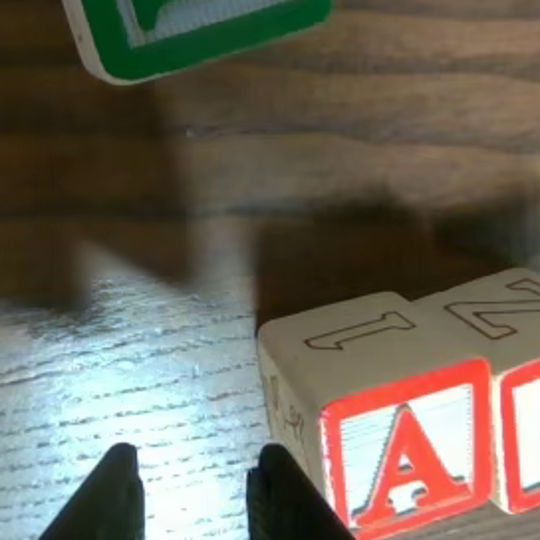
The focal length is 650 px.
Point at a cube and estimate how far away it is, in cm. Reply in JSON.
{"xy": [378, 390], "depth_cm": 9.8}
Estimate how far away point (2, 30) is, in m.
0.10
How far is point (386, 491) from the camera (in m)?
0.10
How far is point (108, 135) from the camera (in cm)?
10.7
